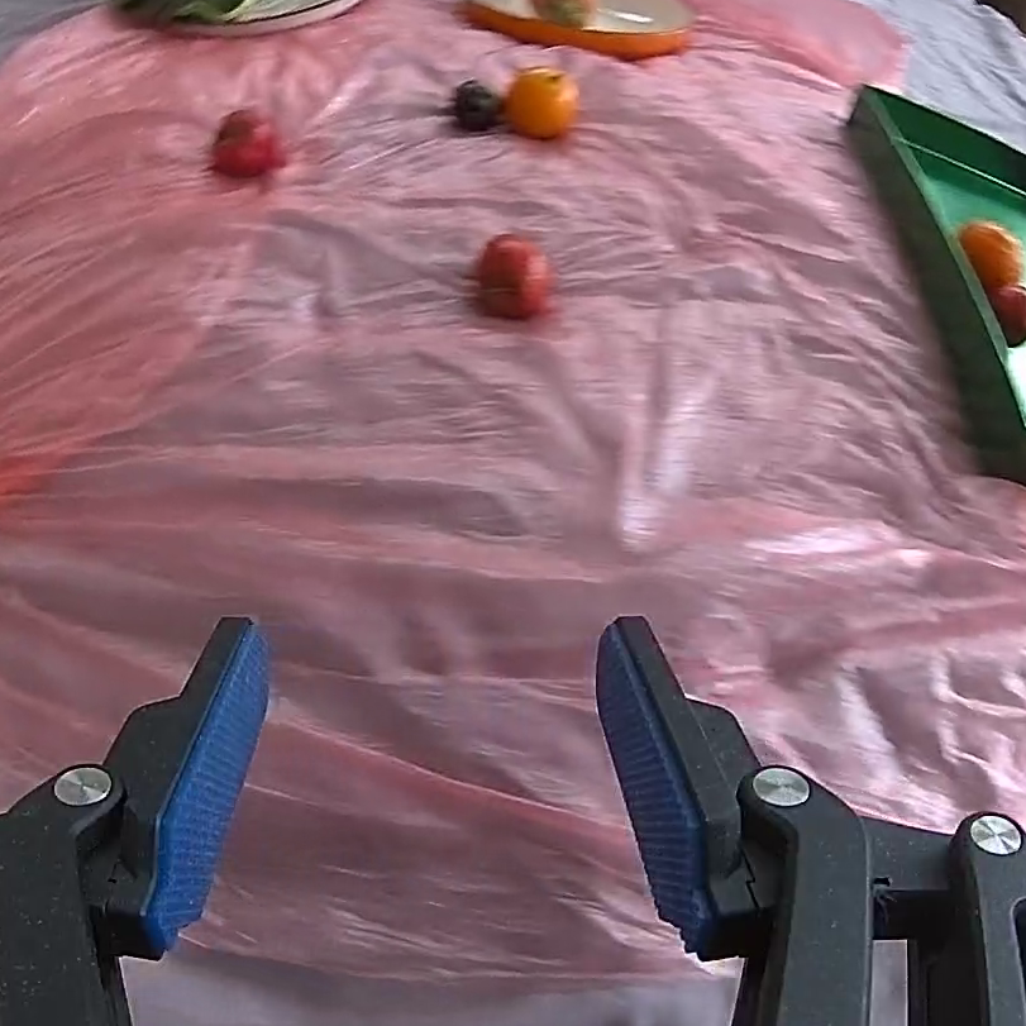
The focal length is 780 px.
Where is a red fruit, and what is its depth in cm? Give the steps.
Pixel: (514, 275)
Edges: (472, 274), (552, 280)
Apparent size = sqrt((552 - 472)^2 + (280 - 274)^2) = 80 px
Real size: about 3.1 cm
Distance from the camera = focal length * real size / apparent size = 780 * 3.1 / 80 = 30.2 cm
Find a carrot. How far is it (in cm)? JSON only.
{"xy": [574, 0], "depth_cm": 45.4}
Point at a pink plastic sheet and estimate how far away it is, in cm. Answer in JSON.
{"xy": [423, 468], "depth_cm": 24.4}
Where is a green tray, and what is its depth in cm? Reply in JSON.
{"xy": [910, 186], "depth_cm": 34.7}
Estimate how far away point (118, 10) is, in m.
0.448
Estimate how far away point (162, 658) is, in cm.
20.2
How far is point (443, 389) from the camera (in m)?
0.267
